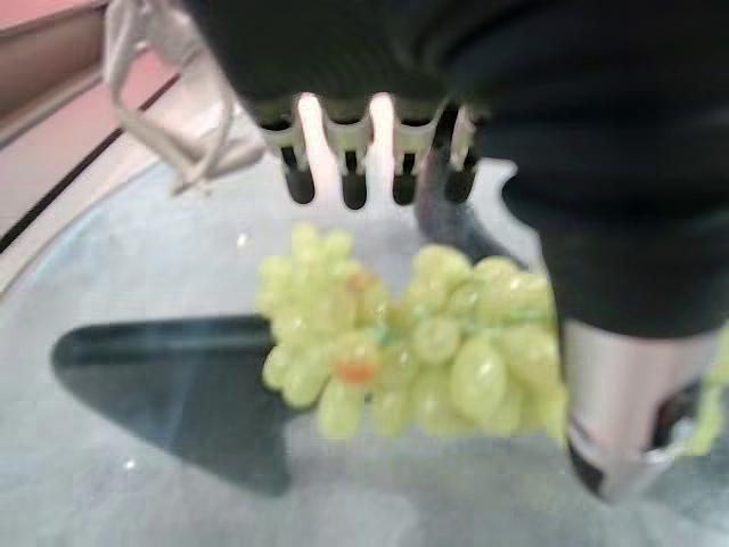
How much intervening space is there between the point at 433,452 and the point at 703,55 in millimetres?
181

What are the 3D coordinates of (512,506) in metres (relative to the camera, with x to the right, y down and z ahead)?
(0.064, 0.097, 0.163)

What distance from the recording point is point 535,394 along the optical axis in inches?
5.41

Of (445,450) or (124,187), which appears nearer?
(445,450)

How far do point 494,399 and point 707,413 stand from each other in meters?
0.086

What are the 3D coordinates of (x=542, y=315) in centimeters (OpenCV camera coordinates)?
(6.7, 0.8, 14.1)

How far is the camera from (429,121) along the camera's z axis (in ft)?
0.395

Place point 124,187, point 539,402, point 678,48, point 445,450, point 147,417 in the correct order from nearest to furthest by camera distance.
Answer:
point 678,48, point 539,402, point 445,450, point 147,417, point 124,187

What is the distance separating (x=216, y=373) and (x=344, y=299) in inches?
4.99

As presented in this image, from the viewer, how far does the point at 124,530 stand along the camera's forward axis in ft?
0.608

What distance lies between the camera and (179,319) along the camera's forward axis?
0.898 ft

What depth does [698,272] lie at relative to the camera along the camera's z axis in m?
0.048

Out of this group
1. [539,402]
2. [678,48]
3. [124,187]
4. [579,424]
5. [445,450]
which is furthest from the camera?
[124,187]

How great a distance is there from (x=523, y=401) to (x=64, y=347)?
327mm

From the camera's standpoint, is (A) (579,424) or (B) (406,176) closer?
(A) (579,424)

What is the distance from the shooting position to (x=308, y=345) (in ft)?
0.570

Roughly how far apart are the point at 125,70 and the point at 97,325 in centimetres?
23.1

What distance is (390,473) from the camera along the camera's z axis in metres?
0.181

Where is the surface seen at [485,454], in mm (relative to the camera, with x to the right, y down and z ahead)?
(57, 80, 179)

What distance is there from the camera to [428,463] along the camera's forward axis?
0.592 ft

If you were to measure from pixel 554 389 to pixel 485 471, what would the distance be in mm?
67

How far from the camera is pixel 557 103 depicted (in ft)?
0.158

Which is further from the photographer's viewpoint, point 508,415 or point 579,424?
point 508,415
